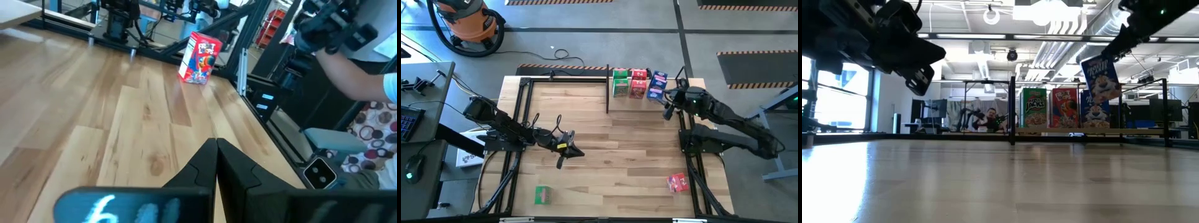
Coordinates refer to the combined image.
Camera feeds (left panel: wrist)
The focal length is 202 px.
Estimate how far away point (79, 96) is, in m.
0.322
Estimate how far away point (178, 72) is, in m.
0.539
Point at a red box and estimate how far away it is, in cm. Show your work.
Pixel: (201, 58)
Edge pixels: (191, 82), (207, 36)
Apparent size = √((207 − 191)² + (82 − 36)²) = 49 px
Physical size ≈ 12.1 cm
Depth = focal length × physical size / apparent size = 202 × 12.1 / 49 = 49.9 cm
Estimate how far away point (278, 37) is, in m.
3.185
